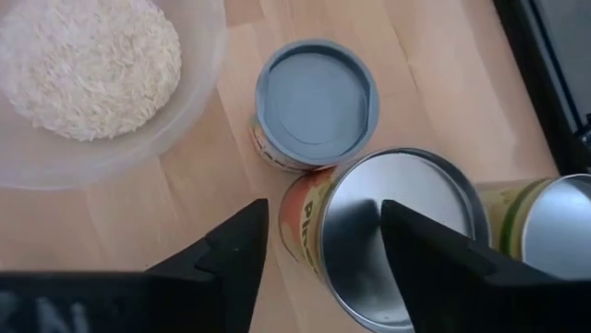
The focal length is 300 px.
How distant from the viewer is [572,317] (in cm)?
4.2

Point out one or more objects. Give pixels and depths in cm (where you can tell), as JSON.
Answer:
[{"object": "green-and-yellow label", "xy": [511, 215], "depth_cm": 12.7}, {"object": "grey-lidded tin", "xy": [316, 96], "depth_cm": 14.9}, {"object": "orange label", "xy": [294, 215]}]

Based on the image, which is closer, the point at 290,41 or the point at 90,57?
the point at 90,57

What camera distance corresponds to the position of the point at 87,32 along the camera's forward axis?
0.169m

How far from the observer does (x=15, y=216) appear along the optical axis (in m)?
0.164

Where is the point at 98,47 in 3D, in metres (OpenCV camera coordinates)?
(-0.111, -0.066, 0.168)

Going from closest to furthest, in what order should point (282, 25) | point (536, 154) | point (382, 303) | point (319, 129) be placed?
point (382, 303) → point (319, 129) → point (282, 25) → point (536, 154)

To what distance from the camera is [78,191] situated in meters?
0.173

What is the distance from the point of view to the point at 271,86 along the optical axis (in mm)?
145

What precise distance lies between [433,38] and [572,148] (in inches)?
5.53

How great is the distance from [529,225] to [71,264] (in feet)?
0.751

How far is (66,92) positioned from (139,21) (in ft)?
0.189

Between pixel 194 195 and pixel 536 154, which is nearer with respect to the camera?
pixel 194 195

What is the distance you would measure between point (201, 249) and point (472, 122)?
237 mm

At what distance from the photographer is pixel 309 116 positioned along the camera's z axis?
0.148 m

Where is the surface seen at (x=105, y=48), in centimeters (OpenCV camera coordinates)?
(-10.8, -6.6, 16.9)

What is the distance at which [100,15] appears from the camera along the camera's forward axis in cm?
17.2

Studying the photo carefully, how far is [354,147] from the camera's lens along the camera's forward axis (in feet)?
0.495
